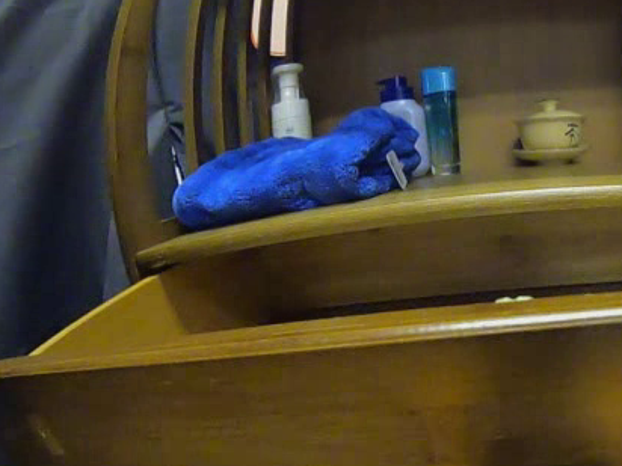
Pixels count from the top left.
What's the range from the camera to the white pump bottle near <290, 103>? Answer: 23.6 inches.
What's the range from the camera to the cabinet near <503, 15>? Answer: 23.1 inches.
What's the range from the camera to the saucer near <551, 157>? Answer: 20.0 inches.
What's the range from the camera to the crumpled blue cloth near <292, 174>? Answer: 14.6 inches.
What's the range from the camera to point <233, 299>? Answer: 18.1 inches.
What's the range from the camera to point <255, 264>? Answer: 19.4 inches.
